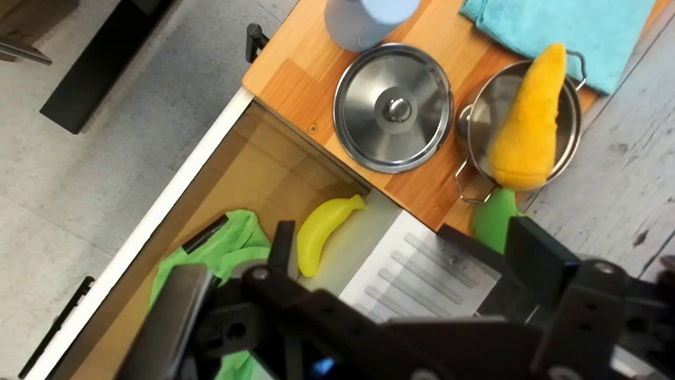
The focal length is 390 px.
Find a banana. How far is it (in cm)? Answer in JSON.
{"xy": [331, 212], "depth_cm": 38.3}
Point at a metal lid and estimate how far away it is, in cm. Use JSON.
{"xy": [392, 106], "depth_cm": 29.7}
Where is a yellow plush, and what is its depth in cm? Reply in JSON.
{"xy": [523, 145], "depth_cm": 28.1}
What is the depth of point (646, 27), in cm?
32.5
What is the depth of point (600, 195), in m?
0.28
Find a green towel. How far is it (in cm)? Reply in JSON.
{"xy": [238, 244], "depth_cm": 36.9}
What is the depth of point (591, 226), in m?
0.27
